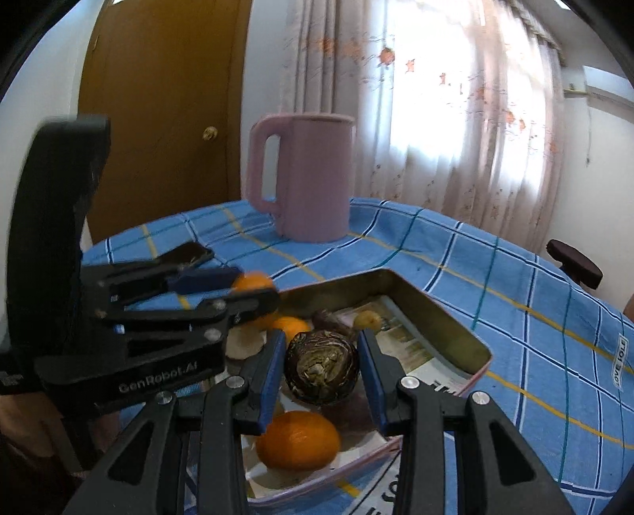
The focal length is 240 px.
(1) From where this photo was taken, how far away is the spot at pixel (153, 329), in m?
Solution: 0.086 metres
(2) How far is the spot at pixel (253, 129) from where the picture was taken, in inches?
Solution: 12.0 inches
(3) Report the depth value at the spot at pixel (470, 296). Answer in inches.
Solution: 11.2 inches
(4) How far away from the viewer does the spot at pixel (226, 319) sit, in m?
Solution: 0.107 metres
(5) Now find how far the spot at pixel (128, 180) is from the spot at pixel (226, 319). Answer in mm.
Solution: 1045 millimetres
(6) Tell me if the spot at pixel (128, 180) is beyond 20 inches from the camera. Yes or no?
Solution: yes
